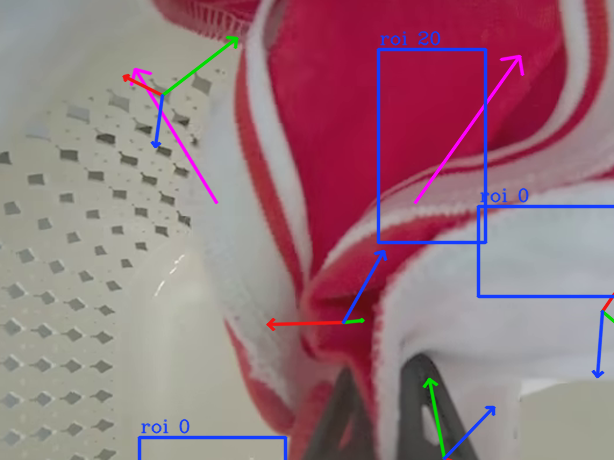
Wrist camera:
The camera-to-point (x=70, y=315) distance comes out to 0.219 m.
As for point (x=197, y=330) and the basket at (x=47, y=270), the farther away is point (x=197, y=330).
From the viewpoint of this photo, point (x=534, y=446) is 0.211 m away.
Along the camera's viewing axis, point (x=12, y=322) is 0.201 m out.
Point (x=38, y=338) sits 0.210 m from the camera.
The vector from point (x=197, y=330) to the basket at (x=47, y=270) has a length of 0.066 m.
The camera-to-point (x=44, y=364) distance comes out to 0.213 m.
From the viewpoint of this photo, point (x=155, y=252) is 0.231 m away.
